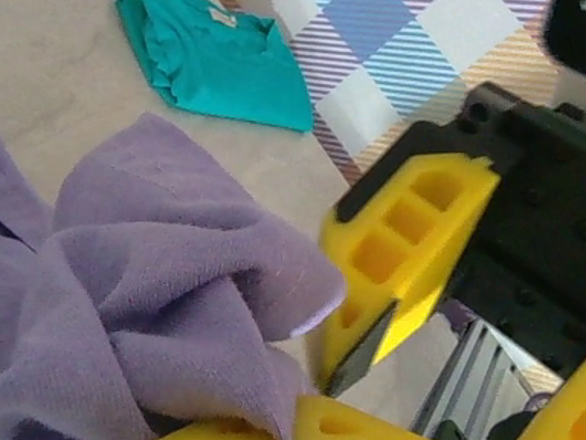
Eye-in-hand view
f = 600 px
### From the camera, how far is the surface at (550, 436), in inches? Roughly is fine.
The distance from the camera to the surface at (550, 436) is 4 inches.

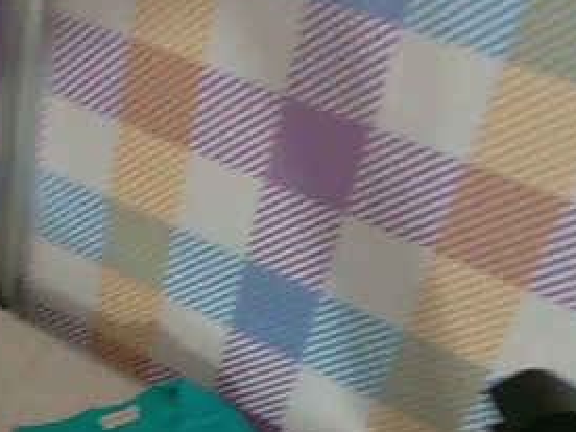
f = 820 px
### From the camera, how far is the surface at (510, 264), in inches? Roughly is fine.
The distance from the camera to the surface at (510, 264) is 29 inches.

